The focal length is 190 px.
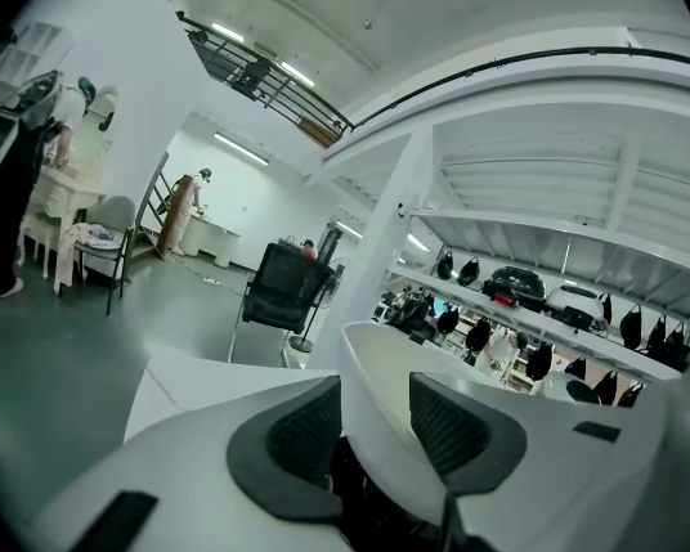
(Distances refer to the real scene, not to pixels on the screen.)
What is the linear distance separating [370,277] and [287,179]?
389.5 centimetres

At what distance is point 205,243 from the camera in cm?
350.8

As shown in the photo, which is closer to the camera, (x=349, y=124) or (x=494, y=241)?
(x=494, y=241)

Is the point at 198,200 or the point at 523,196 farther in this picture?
the point at 198,200

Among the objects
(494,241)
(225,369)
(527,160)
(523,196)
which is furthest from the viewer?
(523,196)

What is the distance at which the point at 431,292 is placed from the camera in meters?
1.600

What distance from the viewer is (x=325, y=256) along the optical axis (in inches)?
205.99

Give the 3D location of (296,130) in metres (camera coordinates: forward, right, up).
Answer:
(2.985, -0.904, 2.533)

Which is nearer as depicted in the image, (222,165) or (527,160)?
(527,160)

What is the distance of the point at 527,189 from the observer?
1.495m

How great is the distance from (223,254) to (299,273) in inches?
126.31

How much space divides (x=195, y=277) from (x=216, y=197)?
186.8 centimetres

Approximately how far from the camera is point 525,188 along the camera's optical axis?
58.72 inches

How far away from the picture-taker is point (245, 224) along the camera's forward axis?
3.962 meters

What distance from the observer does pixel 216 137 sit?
3005 mm

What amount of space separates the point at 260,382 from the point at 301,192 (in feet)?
15.272

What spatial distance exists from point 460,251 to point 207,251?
4.273 meters

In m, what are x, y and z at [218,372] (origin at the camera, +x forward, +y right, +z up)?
(0.320, -0.246, -0.178)

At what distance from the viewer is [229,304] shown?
2377 mm

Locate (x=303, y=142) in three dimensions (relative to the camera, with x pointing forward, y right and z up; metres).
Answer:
(3.148, -0.804, 2.398)

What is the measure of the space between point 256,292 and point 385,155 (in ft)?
6.472

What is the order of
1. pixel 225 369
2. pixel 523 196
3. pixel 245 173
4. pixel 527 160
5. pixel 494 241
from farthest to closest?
pixel 245 173
pixel 523 196
pixel 527 160
pixel 494 241
pixel 225 369

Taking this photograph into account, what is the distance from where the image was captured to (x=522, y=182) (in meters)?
1.460
